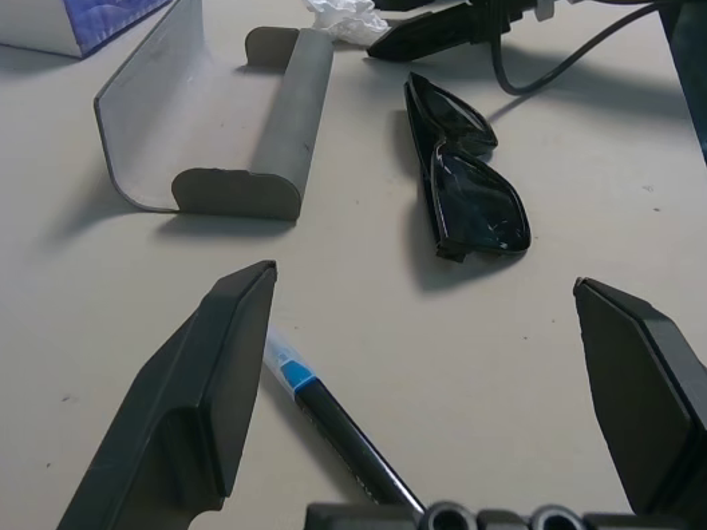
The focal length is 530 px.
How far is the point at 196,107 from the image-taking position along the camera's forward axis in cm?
32.8

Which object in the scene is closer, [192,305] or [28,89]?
[192,305]

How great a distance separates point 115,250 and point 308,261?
3.46 inches

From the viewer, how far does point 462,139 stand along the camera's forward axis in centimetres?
29.1

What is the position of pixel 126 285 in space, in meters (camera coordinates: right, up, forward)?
(-0.098, -0.009, 0.232)

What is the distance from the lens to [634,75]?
0.389m

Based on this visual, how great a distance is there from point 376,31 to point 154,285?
0.265m

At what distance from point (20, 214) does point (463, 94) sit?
0.890ft

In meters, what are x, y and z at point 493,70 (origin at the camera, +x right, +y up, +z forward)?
(0.103, 0.144, 0.384)

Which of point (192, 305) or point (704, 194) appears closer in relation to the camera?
point (192, 305)

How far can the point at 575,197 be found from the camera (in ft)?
0.935

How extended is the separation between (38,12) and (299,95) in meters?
0.193

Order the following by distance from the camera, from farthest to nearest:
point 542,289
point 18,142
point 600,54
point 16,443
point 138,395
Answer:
point 600,54
point 18,142
point 542,289
point 16,443
point 138,395

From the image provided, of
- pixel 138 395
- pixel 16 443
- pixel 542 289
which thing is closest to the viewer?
pixel 138 395

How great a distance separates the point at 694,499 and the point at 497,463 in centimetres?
10.6

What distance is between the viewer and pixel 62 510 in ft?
0.552

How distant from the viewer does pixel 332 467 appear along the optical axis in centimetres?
17.8

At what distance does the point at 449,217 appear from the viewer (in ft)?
0.803

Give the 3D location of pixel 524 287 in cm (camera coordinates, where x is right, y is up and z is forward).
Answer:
(7.8, -1.0, 23.8)

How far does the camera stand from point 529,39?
1.386ft

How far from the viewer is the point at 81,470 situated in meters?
0.177

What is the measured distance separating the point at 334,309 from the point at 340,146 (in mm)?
121

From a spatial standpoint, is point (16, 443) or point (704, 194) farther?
point (704, 194)
